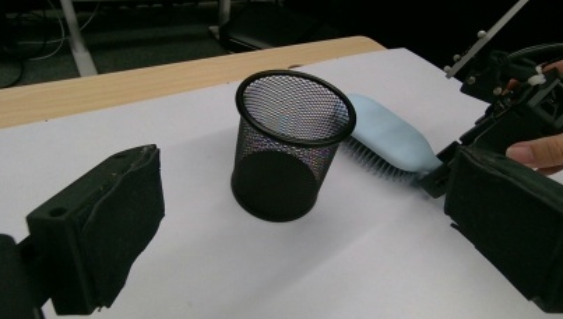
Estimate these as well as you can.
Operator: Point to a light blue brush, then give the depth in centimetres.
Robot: (390, 139), 31 cm
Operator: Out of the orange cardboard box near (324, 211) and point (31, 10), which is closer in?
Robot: not visible
